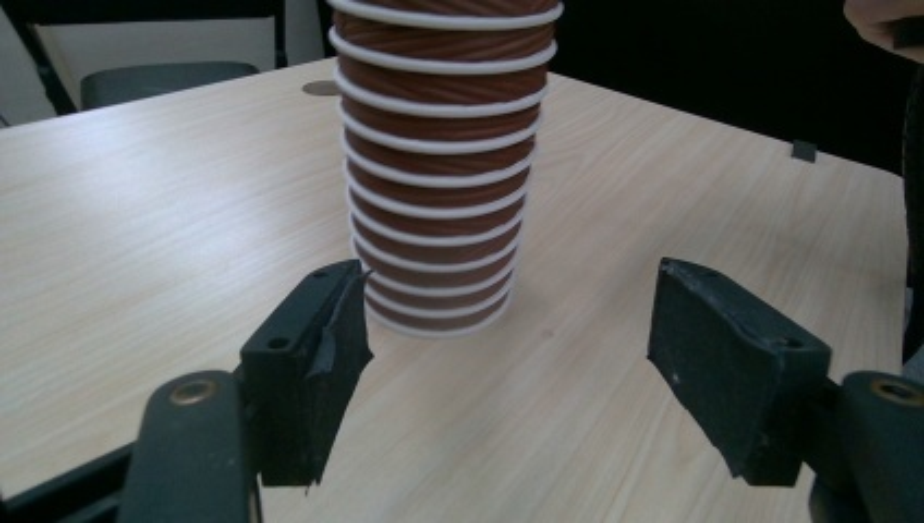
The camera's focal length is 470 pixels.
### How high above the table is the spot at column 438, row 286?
3.4 cm

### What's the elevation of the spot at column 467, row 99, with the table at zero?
12.1 cm

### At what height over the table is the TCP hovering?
10.4 cm

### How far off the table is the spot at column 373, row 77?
12.5 cm

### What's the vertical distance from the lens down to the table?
18.1 cm

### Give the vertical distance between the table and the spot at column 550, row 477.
0.0 cm

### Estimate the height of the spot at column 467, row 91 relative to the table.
12.4 cm

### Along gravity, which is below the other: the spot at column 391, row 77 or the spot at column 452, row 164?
The spot at column 452, row 164

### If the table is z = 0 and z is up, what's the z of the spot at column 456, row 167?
9.4 cm

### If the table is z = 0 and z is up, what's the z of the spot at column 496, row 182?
8.6 cm

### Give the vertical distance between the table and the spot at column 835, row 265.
0.0 cm

